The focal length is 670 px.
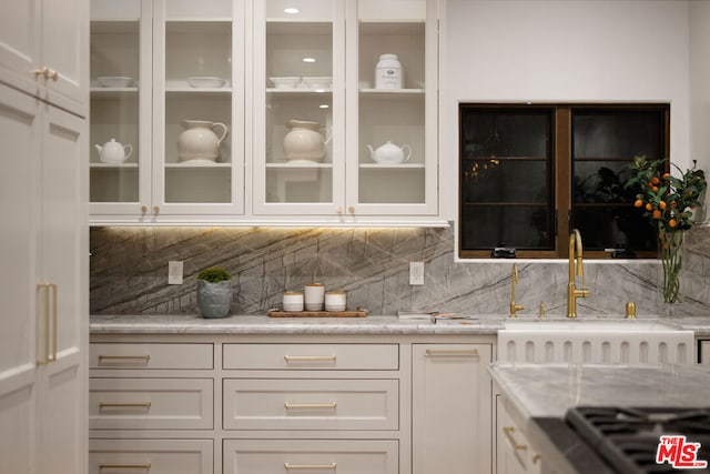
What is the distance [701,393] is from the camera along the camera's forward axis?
149 centimetres

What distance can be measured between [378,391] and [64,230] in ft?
4.75

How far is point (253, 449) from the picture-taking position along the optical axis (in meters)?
2.90

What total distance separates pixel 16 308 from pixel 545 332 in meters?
2.07

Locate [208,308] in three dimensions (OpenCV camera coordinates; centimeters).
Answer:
(-69, 33, 314)

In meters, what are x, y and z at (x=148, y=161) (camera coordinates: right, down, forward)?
(-0.97, -0.36, 3.14)

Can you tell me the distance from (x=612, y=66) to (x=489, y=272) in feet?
4.12

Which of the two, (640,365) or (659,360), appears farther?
(659,360)

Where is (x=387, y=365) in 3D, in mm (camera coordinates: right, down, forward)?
(143, 561, 2910)

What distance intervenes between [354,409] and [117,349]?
1.07 meters

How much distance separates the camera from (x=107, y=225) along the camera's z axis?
311 centimetres

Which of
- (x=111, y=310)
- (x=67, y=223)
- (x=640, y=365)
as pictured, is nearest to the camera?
(x=640, y=365)

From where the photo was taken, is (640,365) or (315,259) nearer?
(640,365)

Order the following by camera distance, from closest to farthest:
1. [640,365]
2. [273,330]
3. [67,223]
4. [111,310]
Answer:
[640,365], [67,223], [273,330], [111,310]

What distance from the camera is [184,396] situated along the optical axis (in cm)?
291

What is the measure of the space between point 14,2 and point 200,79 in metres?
1.28

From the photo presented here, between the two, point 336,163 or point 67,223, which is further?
point 336,163

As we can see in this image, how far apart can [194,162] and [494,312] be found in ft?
5.54

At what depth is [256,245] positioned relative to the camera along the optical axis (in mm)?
3484

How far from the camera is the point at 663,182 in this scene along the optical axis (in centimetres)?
340

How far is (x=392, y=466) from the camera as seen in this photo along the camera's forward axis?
289 cm

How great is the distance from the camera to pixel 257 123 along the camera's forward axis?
317 cm

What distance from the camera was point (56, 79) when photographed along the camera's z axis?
2141mm
